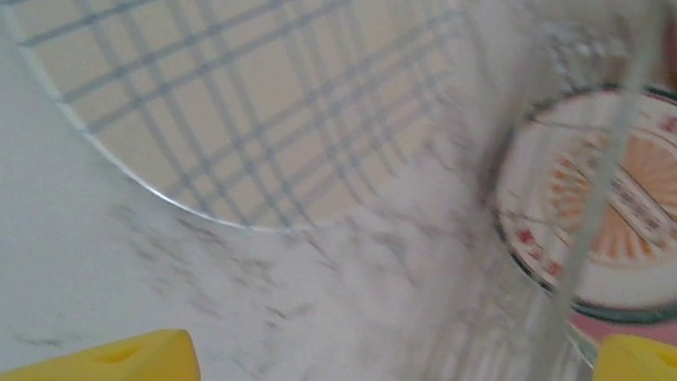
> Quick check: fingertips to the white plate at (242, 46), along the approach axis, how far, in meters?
The white plate at (242, 46) lies ahead of the gripper tips, along the gripper axis, by 0.166 meters.
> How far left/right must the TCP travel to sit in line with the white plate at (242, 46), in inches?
The left-right offset of the white plate at (242, 46) with respect to the end effector is 2.8 inches left.
